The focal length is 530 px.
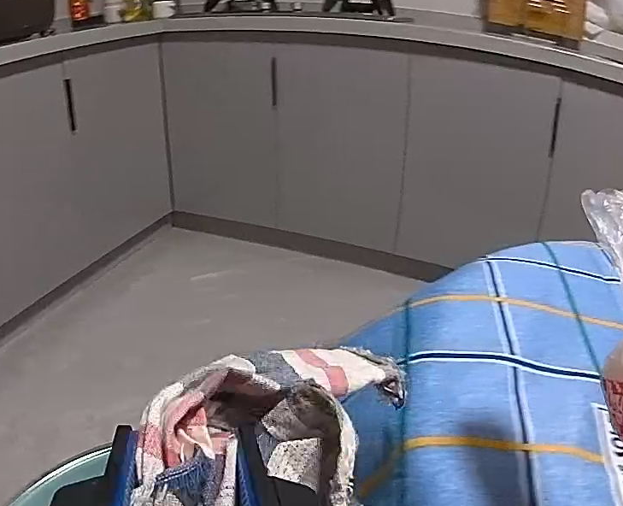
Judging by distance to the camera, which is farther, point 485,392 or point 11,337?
point 11,337

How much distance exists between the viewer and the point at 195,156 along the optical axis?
1778mm

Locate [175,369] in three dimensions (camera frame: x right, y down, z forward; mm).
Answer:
(-332, 288, 1249)

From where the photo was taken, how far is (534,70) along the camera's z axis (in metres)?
1.288

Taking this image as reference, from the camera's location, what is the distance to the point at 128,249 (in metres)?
1.752

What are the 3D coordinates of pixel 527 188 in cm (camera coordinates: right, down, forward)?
(63.1, -19.4, 142.9)

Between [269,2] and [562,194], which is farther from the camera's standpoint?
[269,2]

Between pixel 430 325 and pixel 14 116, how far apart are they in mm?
1155

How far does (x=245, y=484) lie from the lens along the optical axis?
0.094 m

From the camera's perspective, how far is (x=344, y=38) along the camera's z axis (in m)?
1.434

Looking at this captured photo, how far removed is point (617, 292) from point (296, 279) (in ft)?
4.161

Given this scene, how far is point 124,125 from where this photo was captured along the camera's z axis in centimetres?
154.6

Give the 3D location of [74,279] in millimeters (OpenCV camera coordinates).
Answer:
(-717, 75, 1494)

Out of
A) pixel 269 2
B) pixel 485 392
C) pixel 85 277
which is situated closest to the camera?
pixel 485 392

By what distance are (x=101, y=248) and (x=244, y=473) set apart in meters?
1.598

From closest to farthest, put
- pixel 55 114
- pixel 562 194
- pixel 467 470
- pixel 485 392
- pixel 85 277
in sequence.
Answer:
pixel 467 470, pixel 485 392, pixel 55 114, pixel 562 194, pixel 85 277

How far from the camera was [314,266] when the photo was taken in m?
1.748

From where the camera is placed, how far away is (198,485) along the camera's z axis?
3.81 inches

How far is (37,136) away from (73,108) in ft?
0.503

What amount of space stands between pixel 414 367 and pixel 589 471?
140 millimetres

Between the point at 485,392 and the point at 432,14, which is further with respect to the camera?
the point at 432,14

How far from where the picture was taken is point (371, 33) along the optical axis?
4.565 ft

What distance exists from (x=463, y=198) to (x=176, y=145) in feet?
3.200
